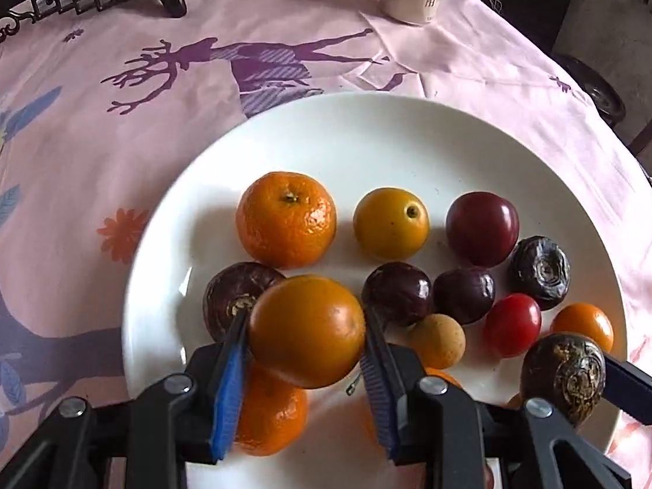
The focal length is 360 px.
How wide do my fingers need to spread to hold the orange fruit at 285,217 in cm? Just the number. 4
